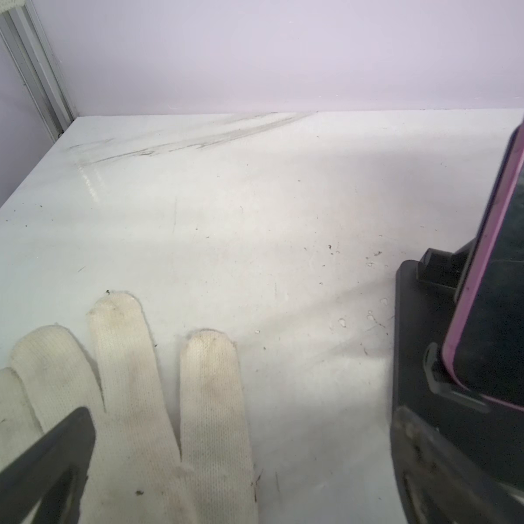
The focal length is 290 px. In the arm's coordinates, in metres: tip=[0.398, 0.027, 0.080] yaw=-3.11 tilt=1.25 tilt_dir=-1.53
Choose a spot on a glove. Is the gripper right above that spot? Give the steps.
Glove: at (148, 483)
Going straight down, the gripper lands at: (253, 468)
Offset right in the picture ≈ -0.045 m
Offset up in the picture ≈ -0.005 m
Picture right, in the arm's axes = (cos(yaw), sin(yaw)) = (cos(-3.11), sin(-3.11)) = (-1.000, -0.032)
Picture up, in the arm's axes = (-sin(yaw), cos(yaw)) = (0.032, -1.000)
Move = offset right × picture right + offset up × picture up = -0.045 × (-1.000, -0.032) + (-0.005) × (0.032, -1.000) = (0.045, 0.006) m
Target = tip + move = (0.398, 0.027) + (0.045, 0.006) = (0.443, 0.033) m
Length of the move = √(0.045² + 0.006²) = 0.045 m
Lined up (within 0.02 m)? 0.045 ≥ 0.02, so no
